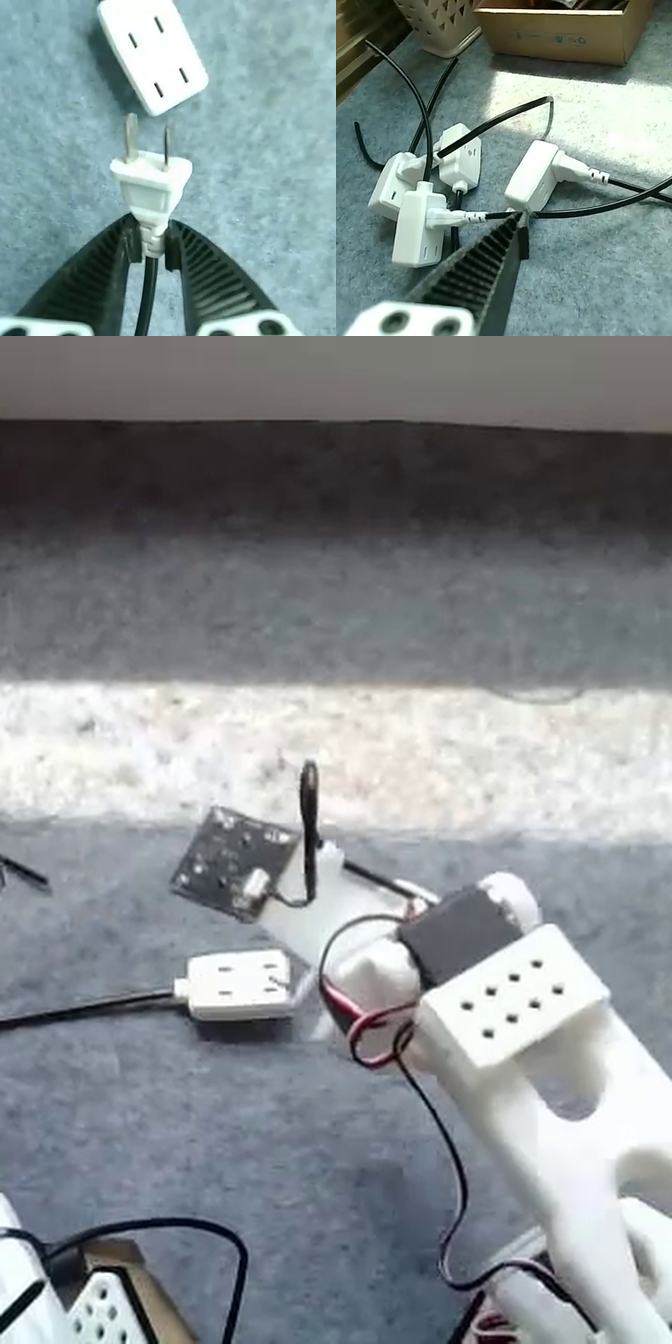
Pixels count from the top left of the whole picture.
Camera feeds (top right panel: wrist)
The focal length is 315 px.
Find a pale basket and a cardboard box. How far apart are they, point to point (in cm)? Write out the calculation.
Pale basket: pixel (435, 24), depth ≈ 33.1 cm
Cardboard box: pixel (559, 29), depth ≈ 27.7 cm
Offset in the image plane ≈ 12.9 cm
Depth offset = 33.1 - 27.7 = 5.4 cm
Total distance = sqrt(offset in the image plane^2 + depth offset^2) = sqrt(12.9^2 + 5.4^2) = 14.0 cm
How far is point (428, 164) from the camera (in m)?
0.23
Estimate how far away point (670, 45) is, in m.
0.28
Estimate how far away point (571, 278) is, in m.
0.19
